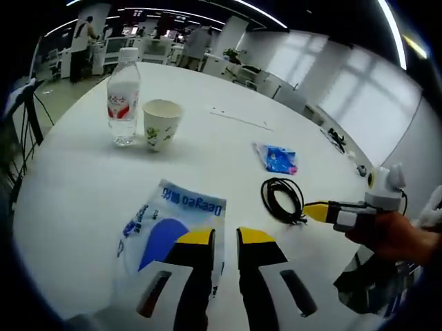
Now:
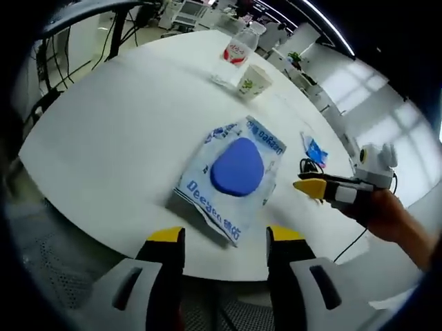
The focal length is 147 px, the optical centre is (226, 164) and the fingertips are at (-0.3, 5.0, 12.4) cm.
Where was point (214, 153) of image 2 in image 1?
[134, 259]
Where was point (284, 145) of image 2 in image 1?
[221, 200]
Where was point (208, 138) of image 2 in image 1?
[120, 246]
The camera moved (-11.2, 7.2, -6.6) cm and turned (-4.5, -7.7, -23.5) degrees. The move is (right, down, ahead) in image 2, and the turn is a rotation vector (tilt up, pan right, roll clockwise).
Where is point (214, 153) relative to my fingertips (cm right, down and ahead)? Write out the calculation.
Same point in image 1: (134, 259)
Lens distortion: too large to triangulate
Estimated depth ≈ 20.9 cm
Right of the camera = (x − centre x) × depth / focal length = (214 − 226) × 20.9 / 147 = -1.7 cm
Down from the camera = (y − centre y) × depth / focal length = (153 − 164) × 20.9 / 147 = -1.6 cm
Offset = (right, down, depth) − fingertips = (-1.7, -1.6, 20.9) − (-0.3, 5.0, 12.4) = (-1.4, -6.6, 8.5) cm
Between the fingers? no
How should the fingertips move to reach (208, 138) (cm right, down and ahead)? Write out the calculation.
Same point in image 1: (120, 246)
Lens distortion: too large to triangulate
Estimated depth ≈ 21.1 cm
Right of the camera ≈ -2.5 cm
Down from the camera ≈ -3.9 cm
Offset = (right, down, depth) − fingertips = (-2.5, -3.9, 21.1) − (-0.3, 5.0, 12.4) = (-2.2, -8.9, 8.7) cm
Between the fingers? no
